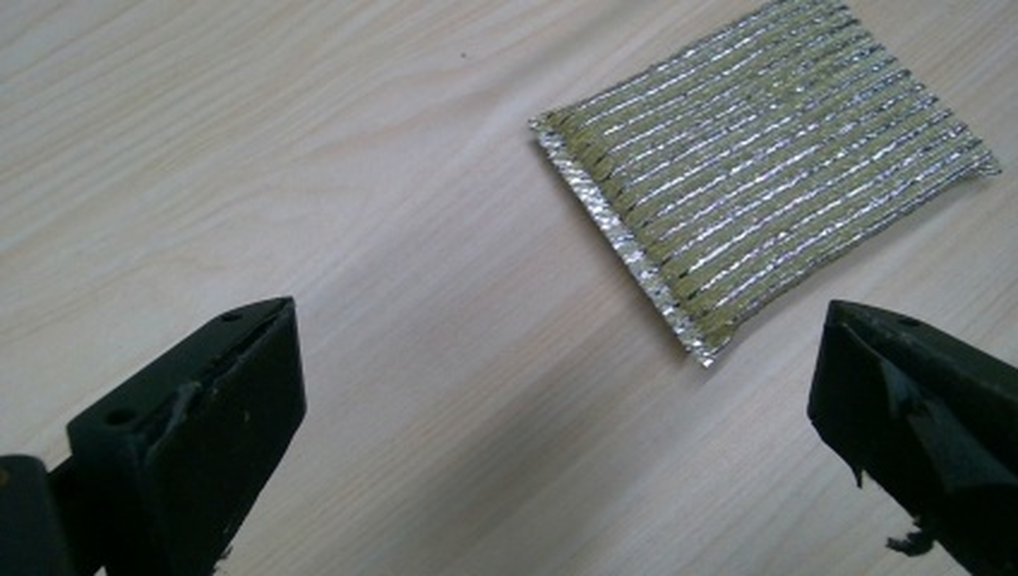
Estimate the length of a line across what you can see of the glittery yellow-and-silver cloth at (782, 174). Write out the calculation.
True span ~ 9.0 cm
Endpoints: (696, 44), (837, 255)
Span in pixels = sqrt((837 - 696)**2 + (255 - 44)**2) = 254 px
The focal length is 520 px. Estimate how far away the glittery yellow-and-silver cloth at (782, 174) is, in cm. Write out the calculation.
Distance from the camera = focal length * true span / span in pixels = 520 * 9.0 / 254 = 18.4 cm
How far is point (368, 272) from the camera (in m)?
0.170
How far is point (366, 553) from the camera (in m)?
0.149
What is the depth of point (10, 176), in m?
0.179
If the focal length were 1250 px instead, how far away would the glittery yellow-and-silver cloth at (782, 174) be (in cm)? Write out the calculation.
Distance from the camera = focal length * true span / span in pixels = 1250 * 9.0 / 254 = 44.3 cm
